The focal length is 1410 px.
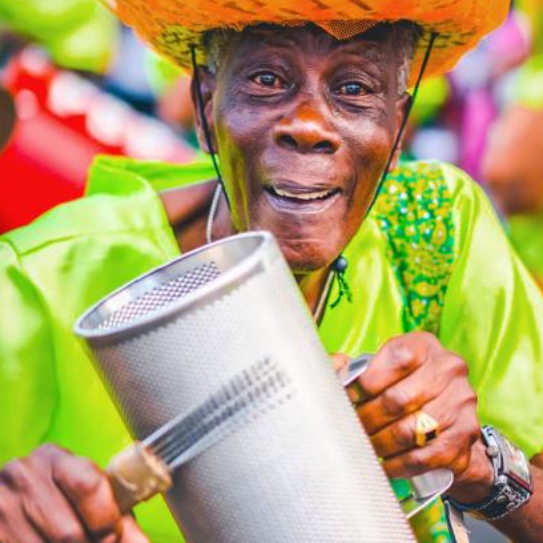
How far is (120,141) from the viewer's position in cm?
439

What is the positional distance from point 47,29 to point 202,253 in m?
4.76

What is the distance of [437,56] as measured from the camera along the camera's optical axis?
7.14 feet

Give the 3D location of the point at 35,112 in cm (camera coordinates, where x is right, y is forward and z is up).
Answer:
(-72, 432, 49)

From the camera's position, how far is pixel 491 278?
2184mm

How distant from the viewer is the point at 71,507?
1.33 meters

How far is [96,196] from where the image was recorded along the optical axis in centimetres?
213

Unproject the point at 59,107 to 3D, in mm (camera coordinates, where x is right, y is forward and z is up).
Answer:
(-661, 4402, 512)

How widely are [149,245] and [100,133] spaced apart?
2369 mm

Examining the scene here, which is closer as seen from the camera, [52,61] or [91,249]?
[91,249]

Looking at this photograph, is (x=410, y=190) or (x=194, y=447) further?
(x=410, y=190)

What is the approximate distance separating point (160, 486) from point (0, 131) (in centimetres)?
297

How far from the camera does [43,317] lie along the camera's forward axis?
193cm

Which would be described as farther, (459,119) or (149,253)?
(459,119)

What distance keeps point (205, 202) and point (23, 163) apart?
1.84m

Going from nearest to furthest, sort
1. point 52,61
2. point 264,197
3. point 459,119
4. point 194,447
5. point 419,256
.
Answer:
point 194,447
point 264,197
point 419,256
point 52,61
point 459,119

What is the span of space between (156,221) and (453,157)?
17.4ft

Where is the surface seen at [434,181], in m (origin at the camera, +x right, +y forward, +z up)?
(0.26, 2.25, 0.14)

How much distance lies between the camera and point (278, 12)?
1.82 m

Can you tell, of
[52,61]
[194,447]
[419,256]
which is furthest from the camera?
[52,61]

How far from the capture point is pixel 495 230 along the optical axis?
2.24 metres

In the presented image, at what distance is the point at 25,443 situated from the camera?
1.93m

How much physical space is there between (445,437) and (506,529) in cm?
35
